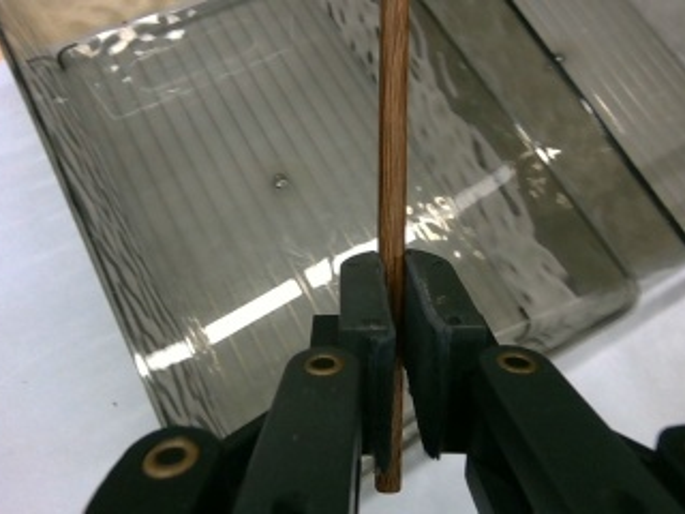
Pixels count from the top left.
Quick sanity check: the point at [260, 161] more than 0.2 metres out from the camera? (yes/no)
Yes

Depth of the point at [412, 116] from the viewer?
Approximately 0.240 metres

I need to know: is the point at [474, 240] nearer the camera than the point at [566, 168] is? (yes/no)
No

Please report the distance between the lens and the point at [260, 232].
Approximately 0.231 metres

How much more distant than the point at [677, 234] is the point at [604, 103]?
Approximately 0.106 metres

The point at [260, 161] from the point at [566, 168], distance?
Approximately 0.147 metres

